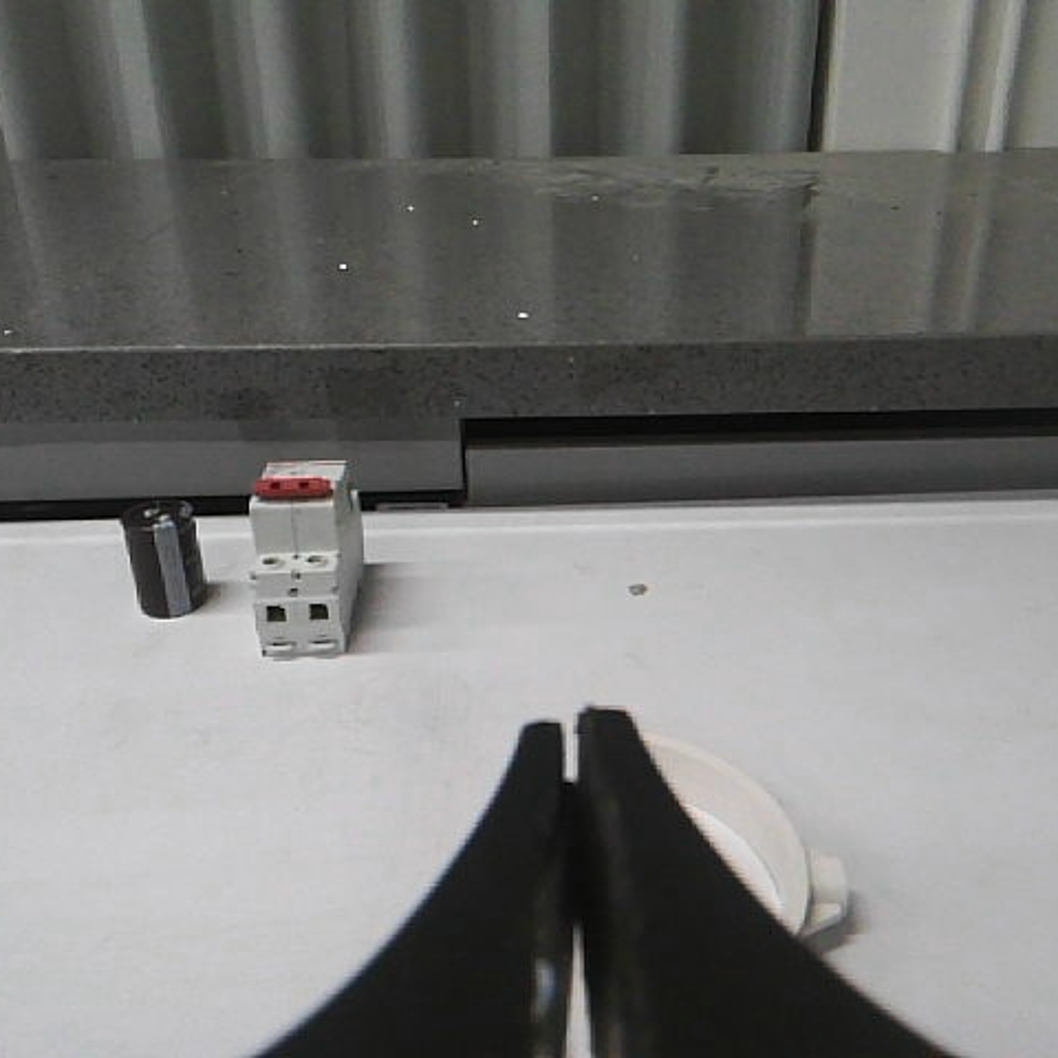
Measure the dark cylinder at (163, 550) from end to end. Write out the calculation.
Physical size ≈ 5.1 cm
Endpoints: (154, 504), (176, 617)
Size in pixels = √((176 - 154)² + (617 - 504)²) = 115 px
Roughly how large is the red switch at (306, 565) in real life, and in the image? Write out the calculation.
Physical size ≈ 8.2 cm
Endpoints: (306, 461), (306, 653)
Size in pixels = 653 - 461 = 192 px
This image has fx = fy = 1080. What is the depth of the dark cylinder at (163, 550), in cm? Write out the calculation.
Distance from the camera = focal length · physical size / size in pixels = 1080 · 5.1 / 115 = 47.9 cm
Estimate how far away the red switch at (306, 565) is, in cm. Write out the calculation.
Distance from the camera = focal length · physical size / size in pixels = 1080 · 8.2 / 192 = 46.1 cm
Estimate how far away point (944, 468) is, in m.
0.602
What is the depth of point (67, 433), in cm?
56.1
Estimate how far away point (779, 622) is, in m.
0.485
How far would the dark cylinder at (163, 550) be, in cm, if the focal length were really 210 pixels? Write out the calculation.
Distance from the camera = focal length · physical size / size in pixels = 210 · 5.1 / 115 = 9.3 cm
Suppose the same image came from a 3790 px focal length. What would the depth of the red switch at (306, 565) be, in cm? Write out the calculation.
Distance from the camera = focal length · physical size / size in pixels = 3790 · 8.2 / 192 = 161.9 cm
